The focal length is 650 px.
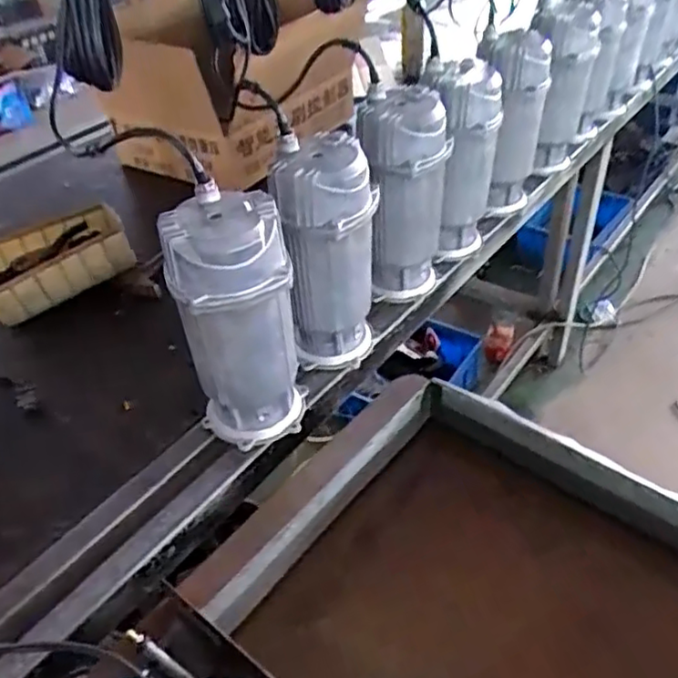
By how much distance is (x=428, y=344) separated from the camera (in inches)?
79.25

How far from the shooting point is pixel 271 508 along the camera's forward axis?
74.5 centimetres

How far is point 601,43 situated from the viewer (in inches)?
47.63

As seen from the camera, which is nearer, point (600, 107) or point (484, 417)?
point (484, 417)

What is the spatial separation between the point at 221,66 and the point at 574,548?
884 millimetres

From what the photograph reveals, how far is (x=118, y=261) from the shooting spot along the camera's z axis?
3.635ft

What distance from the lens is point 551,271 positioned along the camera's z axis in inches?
74.25

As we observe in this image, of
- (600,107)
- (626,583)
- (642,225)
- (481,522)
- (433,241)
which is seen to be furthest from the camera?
(642,225)

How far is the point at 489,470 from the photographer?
0.88 m

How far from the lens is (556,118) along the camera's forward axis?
1.25 meters

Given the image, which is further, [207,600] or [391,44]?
[391,44]

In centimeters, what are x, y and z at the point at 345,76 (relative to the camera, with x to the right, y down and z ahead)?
(1.6, -60.1, 148.9)

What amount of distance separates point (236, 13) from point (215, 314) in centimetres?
50.6

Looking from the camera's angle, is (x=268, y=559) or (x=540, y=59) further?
(x=540, y=59)

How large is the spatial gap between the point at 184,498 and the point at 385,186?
19.24 inches

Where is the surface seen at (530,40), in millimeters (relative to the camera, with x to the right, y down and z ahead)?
(305, -474, 1035)

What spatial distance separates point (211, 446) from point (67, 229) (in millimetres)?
565

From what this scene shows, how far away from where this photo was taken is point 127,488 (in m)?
0.78

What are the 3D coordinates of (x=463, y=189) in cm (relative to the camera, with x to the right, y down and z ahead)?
(19.1, -23.0, 100.0)

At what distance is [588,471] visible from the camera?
0.79 meters

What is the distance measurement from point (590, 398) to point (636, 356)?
338mm

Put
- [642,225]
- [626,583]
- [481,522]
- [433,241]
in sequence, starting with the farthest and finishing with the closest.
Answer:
[642,225], [433,241], [481,522], [626,583]

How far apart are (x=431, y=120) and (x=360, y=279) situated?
0.757 feet
